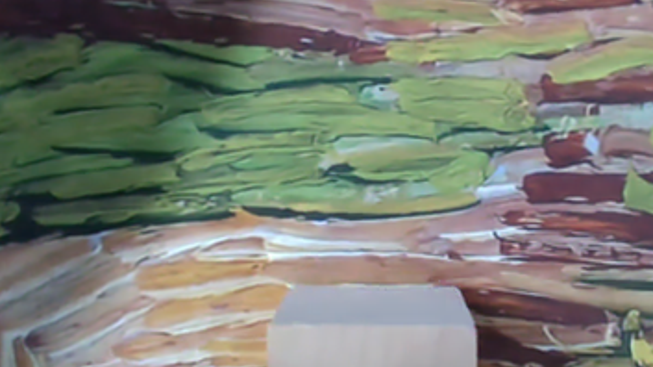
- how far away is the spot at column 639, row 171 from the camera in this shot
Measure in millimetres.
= 282
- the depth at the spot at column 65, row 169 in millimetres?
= 293
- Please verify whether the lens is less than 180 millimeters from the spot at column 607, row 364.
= No.
